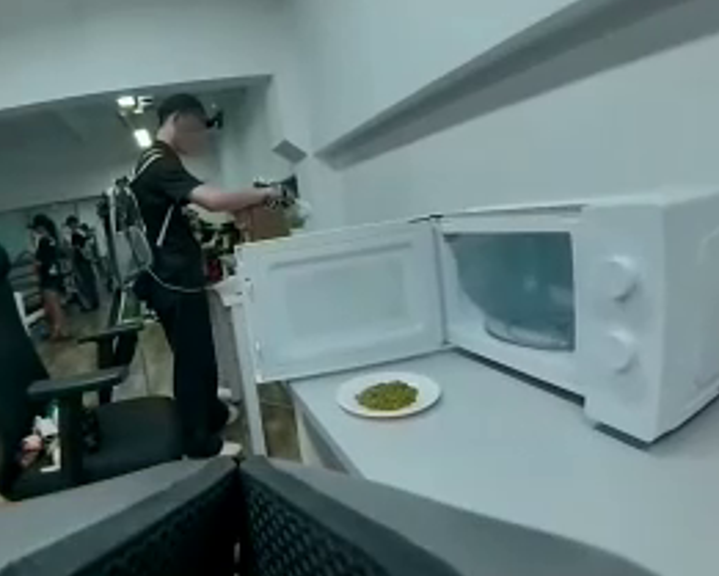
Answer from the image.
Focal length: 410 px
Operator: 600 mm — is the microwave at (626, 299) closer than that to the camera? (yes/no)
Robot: yes
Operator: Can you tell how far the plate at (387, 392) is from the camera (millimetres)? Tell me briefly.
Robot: That's 649 mm.
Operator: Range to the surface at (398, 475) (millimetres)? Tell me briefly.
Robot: The depth is 461 mm.
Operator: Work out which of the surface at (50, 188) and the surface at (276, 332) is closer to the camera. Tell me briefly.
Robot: The surface at (276, 332) is closer to the camera.
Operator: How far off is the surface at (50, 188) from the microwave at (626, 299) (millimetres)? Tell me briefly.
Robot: They're about 5415 mm apart.
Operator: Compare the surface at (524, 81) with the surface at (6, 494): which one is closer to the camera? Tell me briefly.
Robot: The surface at (6, 494) is closer.
